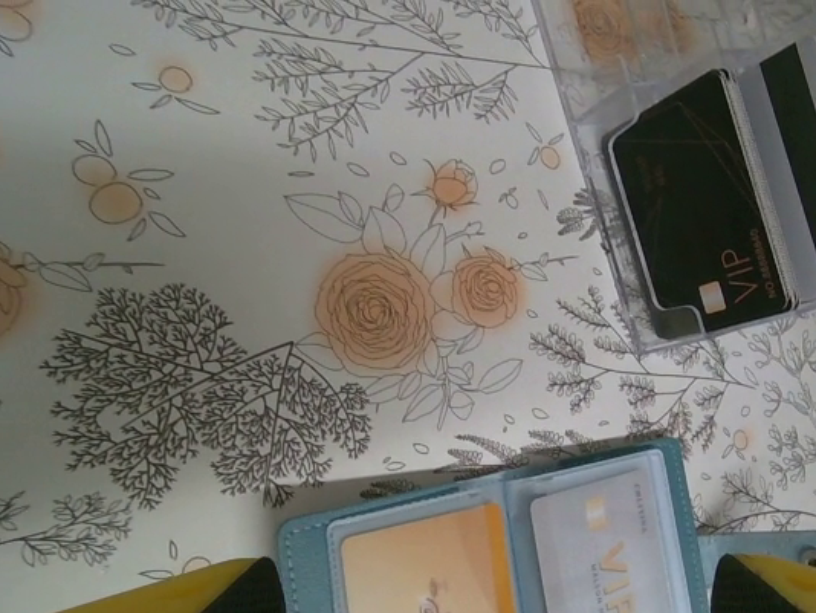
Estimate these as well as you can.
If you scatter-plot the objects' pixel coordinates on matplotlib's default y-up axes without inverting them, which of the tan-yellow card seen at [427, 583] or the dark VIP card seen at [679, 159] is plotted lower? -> the dark VIP card
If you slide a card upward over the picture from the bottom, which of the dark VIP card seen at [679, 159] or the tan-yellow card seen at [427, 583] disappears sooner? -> the tan-yellow card
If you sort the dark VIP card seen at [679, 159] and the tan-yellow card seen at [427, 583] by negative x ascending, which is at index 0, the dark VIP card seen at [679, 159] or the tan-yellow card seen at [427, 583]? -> the dark VIP card
